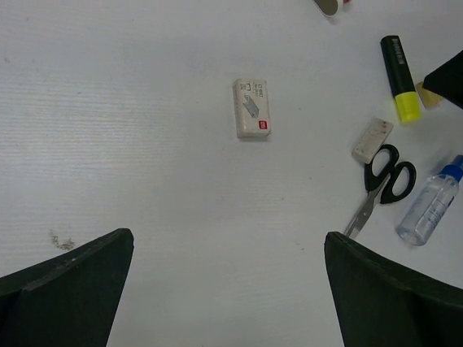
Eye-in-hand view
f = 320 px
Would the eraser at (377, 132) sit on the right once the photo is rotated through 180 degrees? no
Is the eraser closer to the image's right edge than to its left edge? yes
